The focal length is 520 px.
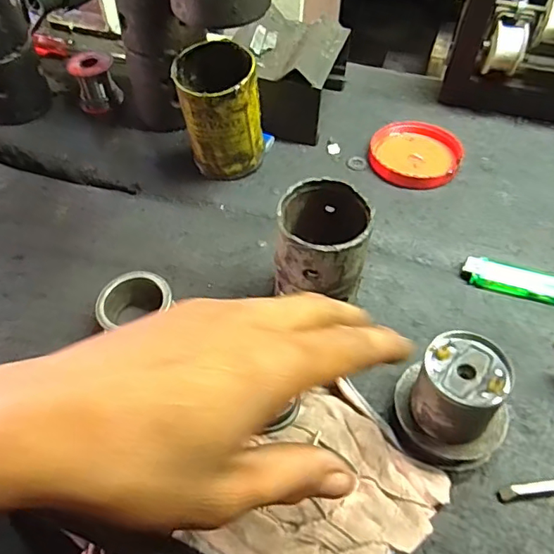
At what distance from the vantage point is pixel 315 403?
39.2cm

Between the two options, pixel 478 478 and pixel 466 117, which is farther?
pixel 466 117

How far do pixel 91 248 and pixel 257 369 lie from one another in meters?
0.36

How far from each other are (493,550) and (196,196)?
37.9 cm

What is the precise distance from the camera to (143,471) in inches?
6.67

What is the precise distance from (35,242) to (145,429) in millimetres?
393

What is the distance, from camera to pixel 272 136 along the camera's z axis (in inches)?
22.25

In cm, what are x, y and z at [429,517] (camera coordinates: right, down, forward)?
(9.5, 15.1, 35.1)

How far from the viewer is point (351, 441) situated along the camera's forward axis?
0.37 metres

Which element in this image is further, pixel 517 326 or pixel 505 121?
pixel 505 121

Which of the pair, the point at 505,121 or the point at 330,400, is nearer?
the point at 330,400

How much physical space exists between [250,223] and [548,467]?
0.30 metres

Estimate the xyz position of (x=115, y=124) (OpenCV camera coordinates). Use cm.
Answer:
(-19.1, -17.9, 59.0)

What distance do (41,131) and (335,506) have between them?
20.42 inches

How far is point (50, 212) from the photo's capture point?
1.698ft

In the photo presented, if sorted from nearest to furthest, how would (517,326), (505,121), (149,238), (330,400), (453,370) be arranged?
1. (453,370)
2. (330,400)
3. (517,326)
4. (149,238)
5. (505,121)

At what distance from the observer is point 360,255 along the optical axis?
374 mm

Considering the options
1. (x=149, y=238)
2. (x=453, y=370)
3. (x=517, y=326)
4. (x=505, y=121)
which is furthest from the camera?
(x=505, y=121)

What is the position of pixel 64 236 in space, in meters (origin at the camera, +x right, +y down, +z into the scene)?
(-0.213, -0.042, 0.500)

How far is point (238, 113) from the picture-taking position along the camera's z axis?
465mm

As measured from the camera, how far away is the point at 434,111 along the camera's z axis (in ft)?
2.01

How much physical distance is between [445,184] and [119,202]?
1.087 feet

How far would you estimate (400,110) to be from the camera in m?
0.61
